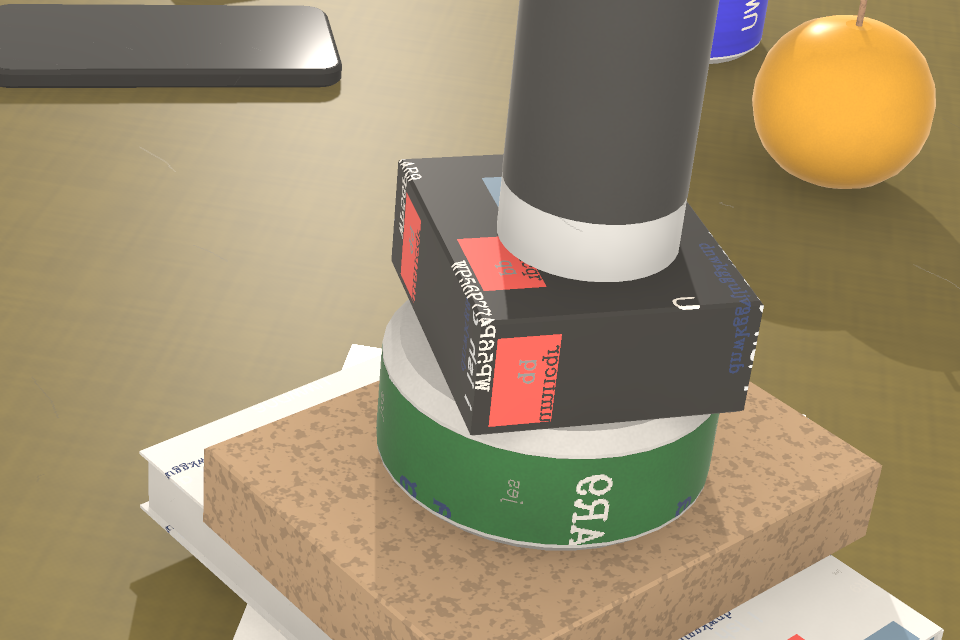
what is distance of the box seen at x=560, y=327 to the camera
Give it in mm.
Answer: 422 mm.
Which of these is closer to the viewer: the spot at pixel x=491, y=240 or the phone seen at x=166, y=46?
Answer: The spot at pixel x=491, y=240.
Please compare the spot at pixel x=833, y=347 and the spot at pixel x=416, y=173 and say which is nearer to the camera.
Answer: The spot at pixel x=416, y=173.
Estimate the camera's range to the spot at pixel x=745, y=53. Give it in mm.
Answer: 848 mm.
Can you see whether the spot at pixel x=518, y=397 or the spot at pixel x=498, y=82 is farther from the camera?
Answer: The spot at pixel x=498, y=82.
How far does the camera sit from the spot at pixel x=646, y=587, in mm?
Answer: 448 mm.
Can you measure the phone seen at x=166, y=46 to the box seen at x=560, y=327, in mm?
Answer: 414 mm.
